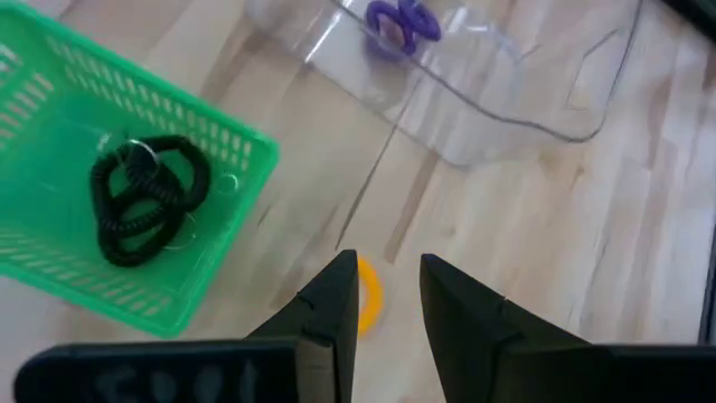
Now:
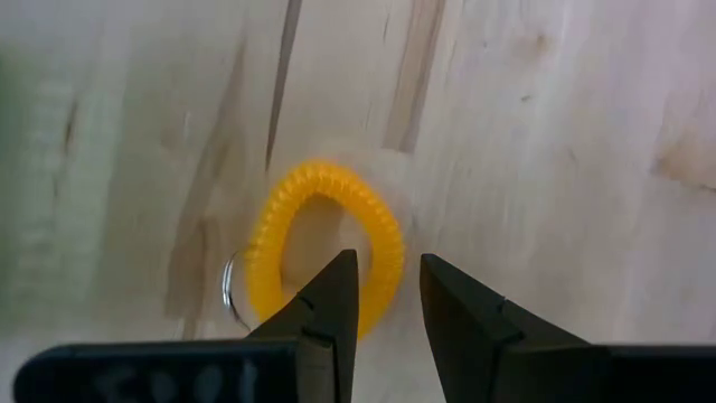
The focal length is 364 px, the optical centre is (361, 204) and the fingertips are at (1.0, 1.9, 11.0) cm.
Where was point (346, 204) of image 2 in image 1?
[365, 278]
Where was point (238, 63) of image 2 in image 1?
[333, 211]
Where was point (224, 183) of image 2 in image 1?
[315, 254]
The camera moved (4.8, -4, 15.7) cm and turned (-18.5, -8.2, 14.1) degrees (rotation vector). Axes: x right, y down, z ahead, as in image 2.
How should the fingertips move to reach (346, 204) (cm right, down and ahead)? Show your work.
Match in image 1: (365, 278)
Lens distortion: small
Without the rotation = (365, 278) rotated by (18.5, 8.2, -14.1) degrees = (421, 151)
Parallax in x = 421 - 346 = 75 px
Pixels from centre = 421 - 361 = 60 px
Depth = (focal length * move right - pixels from centre * move ahead) / parallax = (364 * 4.8 - 60 * 15.7) / 75 = (1747.2 - 942) / 75 = 805.2 / 75 = 10.7 cm
Right of the camera = (x - centre x) * depth / focal length = (346 - 361) * 10.7 / 364 = -0.4 cm
Down from the camera = (y - centre y) * depth / focal length = (204 - 204) * 10.7 / 364 = 0.0 cm
Offset = (right, down, depth) - fingertips = (-0.4, 0.0, 10.7) - (1.0, 1.9, 11.0) = (-1.4, -1.9, -0.3) cm
Between the fingers? no
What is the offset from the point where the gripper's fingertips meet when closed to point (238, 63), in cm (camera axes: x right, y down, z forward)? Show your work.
Match in image 1: (333, 211)
Lens distortion: small
Without the rotation = (333, 211) rotated by (18.5, 8.2, -14.1) degrees = (373, 91)
Parallax in x = 373 - 238 = 135 px
Pixels from centre = 373 - 361 = 12 px
Depth = (focal length * move right - pixels from centre * move ahead) / parallax = (364 * 4.8 - 12 * 15.7) / 135 = (1747.2 - 188.4) / 135 = 1558.8 / 135 = 11.5 cm
Right of the camera = (x - centre x) * depth / focal length = (238 - 361) * 11.5 / 364 = -3.9 cm
Down from the camera = (y - centre y) * depth / focal length = (63 - 204) * 11.5 / 364 = -4.5 cm
Offset = (right, down, depth) - fingertips = (-3.9, -4.5, 11.5) - (1.0, 1.9, 11.0) = (-4.9, -6.4, 0.5) cm
Between the fingers? no
